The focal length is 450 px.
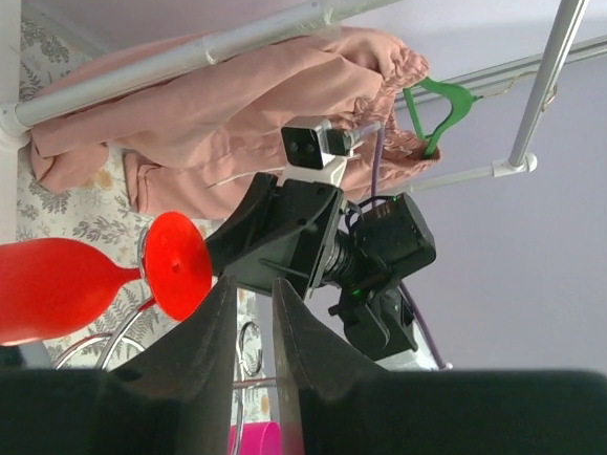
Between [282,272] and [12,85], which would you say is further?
[12,85]

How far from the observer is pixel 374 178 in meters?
0.634

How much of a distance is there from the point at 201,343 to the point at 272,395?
3.135ft

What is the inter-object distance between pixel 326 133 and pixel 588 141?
2.462 ft

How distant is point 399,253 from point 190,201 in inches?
15.06

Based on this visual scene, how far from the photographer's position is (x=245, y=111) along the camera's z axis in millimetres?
479

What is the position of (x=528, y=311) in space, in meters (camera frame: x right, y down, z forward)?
(0.438, 0.165, 0.919)

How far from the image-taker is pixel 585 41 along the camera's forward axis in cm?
90.6

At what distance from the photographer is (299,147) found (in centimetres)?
39.6

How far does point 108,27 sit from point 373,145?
40.7 cm

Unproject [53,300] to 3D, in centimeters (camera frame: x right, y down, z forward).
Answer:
(-17.2, 5.0, 29.5)

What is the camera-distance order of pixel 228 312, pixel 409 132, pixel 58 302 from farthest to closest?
1. pixel 409 132
2. pixel 58 302
3. pixel 228 312

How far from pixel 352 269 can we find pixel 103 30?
0.489 m

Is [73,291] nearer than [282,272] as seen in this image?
Yes

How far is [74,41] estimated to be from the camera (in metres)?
0.584

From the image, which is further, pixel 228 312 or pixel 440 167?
pixel 440 167

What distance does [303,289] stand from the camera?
0.356 m

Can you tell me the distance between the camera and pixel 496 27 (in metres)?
0.811

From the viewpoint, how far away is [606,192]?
898 millimetres

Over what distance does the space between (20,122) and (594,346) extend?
99.5 cm

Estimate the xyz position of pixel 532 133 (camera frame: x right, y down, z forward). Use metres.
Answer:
(0.300, -0.124, 0.620)

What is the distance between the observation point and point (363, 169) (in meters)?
0.646

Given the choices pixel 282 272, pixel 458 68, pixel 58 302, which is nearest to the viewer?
pixel 58 302
